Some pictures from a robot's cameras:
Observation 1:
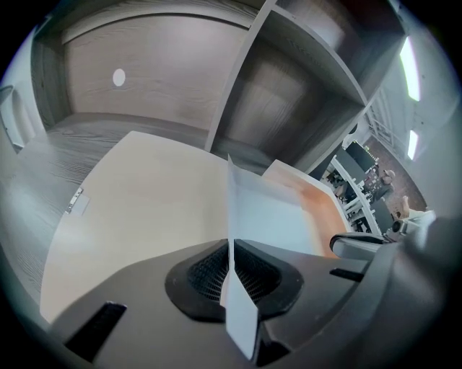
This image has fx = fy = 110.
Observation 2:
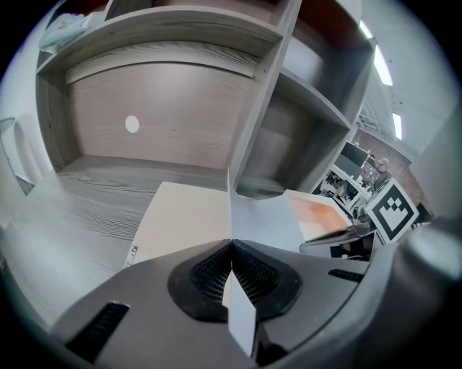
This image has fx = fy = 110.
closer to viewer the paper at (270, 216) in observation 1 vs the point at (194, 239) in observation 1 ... point at (194, 239) in observation 1
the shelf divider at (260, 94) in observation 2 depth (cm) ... 14.7
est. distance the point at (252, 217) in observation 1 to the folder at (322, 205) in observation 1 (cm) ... 23.2
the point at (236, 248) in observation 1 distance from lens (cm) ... 9.8
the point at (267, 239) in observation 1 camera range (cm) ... 15.8
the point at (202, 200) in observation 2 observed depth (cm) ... 22.0
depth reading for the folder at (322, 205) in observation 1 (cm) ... 24.8
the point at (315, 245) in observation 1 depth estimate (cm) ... 18.9
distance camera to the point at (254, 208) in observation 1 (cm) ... 18.7
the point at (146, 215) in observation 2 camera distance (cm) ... 15.6
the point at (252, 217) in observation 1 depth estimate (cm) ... 17.3
